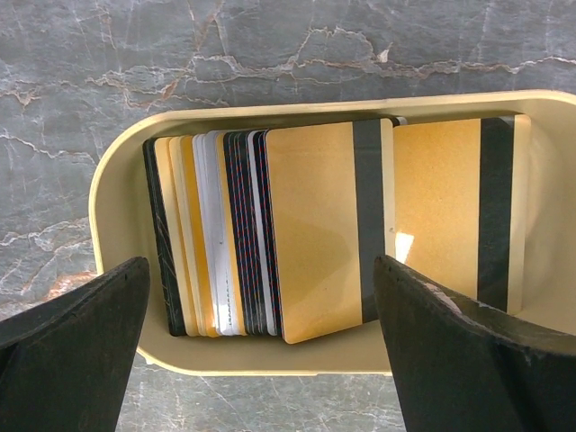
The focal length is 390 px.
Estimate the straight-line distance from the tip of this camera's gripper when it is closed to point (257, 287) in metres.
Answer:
0.015

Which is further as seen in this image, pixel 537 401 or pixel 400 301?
pixel 400 301

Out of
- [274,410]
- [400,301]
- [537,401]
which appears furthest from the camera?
[274,410]

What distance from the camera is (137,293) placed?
0.133 meters

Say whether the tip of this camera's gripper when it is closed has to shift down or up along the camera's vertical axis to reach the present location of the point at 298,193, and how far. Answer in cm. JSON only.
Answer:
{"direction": "up", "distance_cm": 2.7}

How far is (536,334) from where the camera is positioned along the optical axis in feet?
0.264

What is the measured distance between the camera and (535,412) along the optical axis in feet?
0.209

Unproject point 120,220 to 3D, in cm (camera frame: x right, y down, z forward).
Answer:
(-7.1, 0.2, 16.1)

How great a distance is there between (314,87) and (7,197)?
0.518 ft

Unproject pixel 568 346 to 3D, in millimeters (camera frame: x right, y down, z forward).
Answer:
(48, 23, 70)

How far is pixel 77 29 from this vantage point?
16.5 cm

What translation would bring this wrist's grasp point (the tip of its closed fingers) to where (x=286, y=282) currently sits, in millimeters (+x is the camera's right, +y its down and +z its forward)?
(10, 7, 6)

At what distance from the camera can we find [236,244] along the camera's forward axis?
0.156 metres

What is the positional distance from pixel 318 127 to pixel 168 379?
15.3cm

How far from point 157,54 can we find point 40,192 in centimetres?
8.9

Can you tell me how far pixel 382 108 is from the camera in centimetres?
13.0

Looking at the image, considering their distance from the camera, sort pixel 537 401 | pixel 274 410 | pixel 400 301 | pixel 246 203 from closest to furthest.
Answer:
pixel 537 401 < pixel 400 301 < pixel 246 203 < pixel 274 410

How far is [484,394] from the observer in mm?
77

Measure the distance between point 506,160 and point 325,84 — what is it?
0.079 m

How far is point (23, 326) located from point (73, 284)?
12.4 centimetres

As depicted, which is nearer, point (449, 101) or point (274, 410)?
point (449, 101)

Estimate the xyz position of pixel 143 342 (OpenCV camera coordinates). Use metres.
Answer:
(-0.059, 0.052, 0.156)

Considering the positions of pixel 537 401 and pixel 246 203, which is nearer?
pixel 537 401

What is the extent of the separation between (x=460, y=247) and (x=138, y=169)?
0.140 metres

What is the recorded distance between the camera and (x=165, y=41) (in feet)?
0.544

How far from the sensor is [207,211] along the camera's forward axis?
6.09 inches

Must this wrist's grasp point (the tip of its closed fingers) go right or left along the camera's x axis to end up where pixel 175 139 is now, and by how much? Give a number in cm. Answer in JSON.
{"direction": "left", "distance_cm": 3.3}
